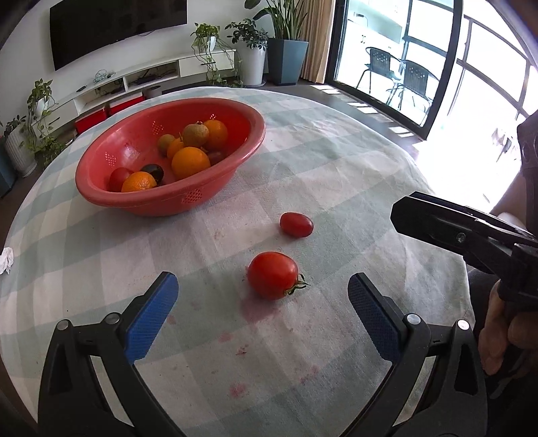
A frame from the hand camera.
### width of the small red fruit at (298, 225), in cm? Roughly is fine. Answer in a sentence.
The width of the small red fruit at (298, 225) is 2 cm.

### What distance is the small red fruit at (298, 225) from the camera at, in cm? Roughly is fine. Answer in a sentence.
The z-distance from the camera to the small red fruit at (298, 225) is 16 cm.

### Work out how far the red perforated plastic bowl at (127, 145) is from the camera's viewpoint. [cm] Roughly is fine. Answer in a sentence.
The red perforated plastic bowl at (127, 145) has a depth from the camera of 21 cm.

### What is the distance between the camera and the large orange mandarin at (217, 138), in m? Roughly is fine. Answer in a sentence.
The large orange mandarin at (217, 138) sits 0.21 m from the camera.

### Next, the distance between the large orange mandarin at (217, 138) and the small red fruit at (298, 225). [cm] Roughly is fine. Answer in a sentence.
The estimated distance from the small red fruit at (298, 225) to the large orange mandarin at (217, 138) is 13 cm.

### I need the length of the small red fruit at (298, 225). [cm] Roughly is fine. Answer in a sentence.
Measured along its longest side, the small red fruit at (298, 225) is about 3 cm.

